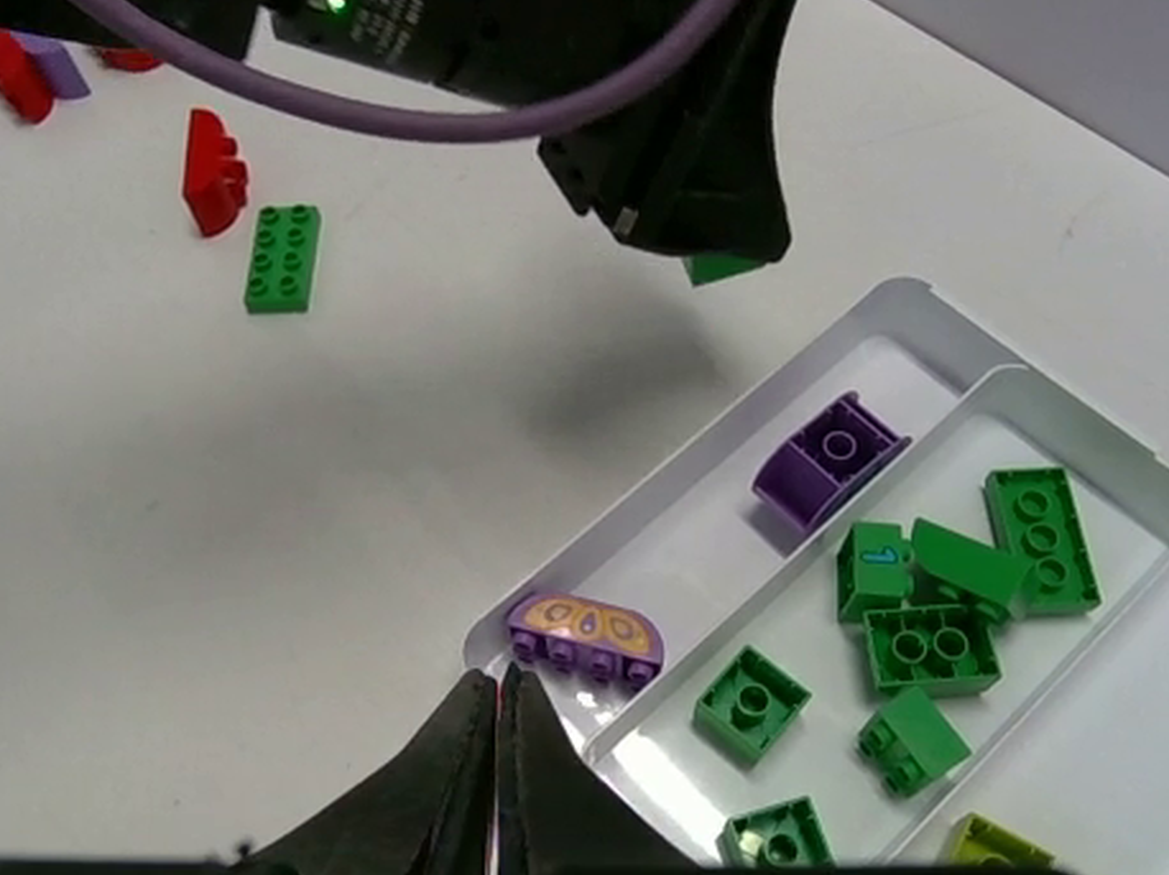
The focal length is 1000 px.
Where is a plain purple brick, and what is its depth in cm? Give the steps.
Position in the image: (810, 478)
Opposite edges: (775, 510), (874, 417)
Apparent size = sqrt((874 - 775)^2 + (510 - 417)^2) = 136 px
Physical size ≈ 5.5 cm
Depth = focal length * physical size / apparent size = 1000 * 5.5 / 136 = 40.4 cm
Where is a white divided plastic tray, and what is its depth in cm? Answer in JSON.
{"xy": [1149, 728], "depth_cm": 39.2}
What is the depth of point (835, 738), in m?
0.398
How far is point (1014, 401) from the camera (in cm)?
43.9
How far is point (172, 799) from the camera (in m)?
0.411
